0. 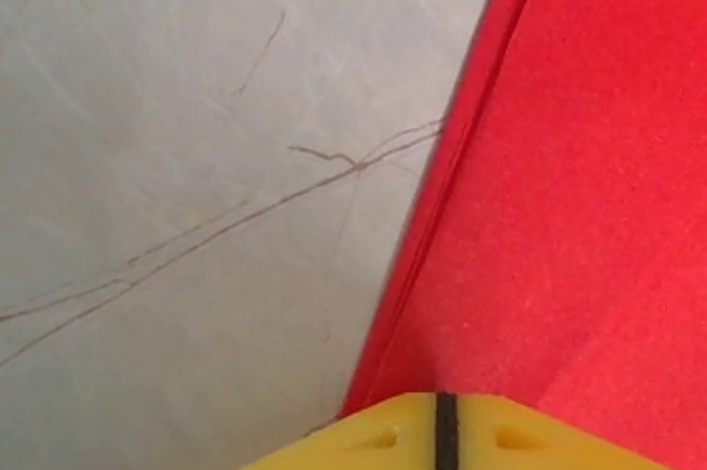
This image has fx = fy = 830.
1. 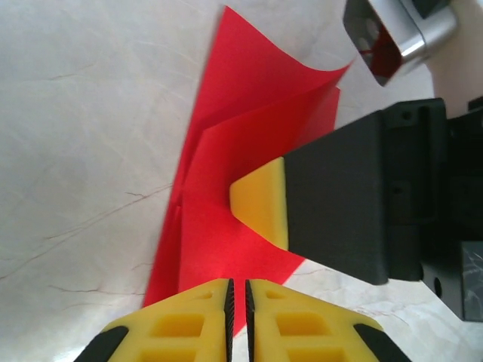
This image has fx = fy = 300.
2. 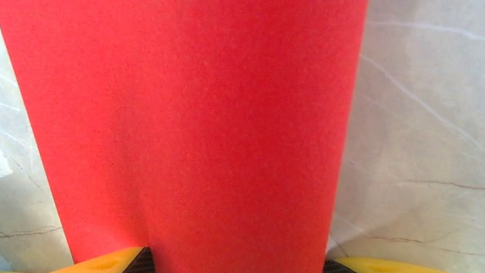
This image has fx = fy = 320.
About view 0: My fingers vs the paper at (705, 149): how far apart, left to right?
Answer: Right by 3.5 centimeters.
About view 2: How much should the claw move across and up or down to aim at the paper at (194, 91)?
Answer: Left by 1.1 centimeters, up by 5.2 centimeters.
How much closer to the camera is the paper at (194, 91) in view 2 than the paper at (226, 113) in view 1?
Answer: 7.6 centimeters.
